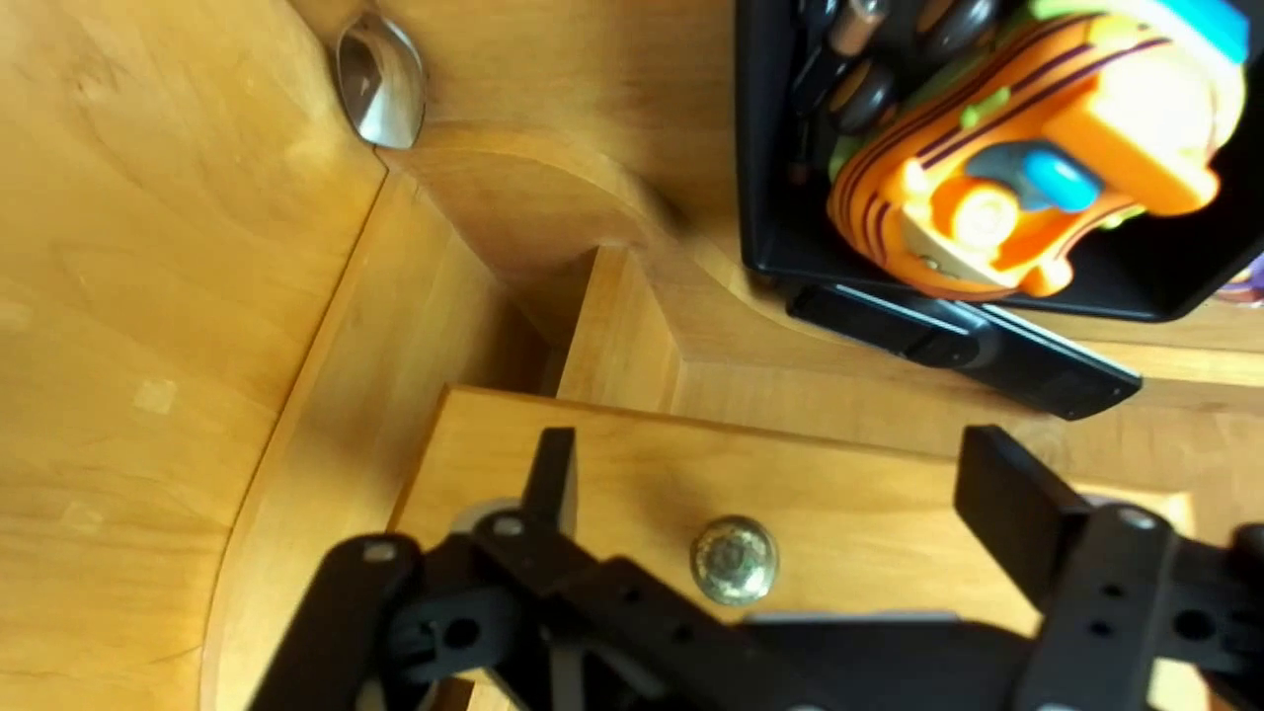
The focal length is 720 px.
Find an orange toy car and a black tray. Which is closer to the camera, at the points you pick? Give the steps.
Orange toy car: pixel (1027, 168), depth ≈ 20.0 cm
Black tray: pixel (755, 227), depth ≈ 28.7 cm
Comparison: 20.0 < 28.7
Closer: orange toy car
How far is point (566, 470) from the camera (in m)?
0.14
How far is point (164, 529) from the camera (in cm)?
27.0
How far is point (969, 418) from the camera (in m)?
0.42
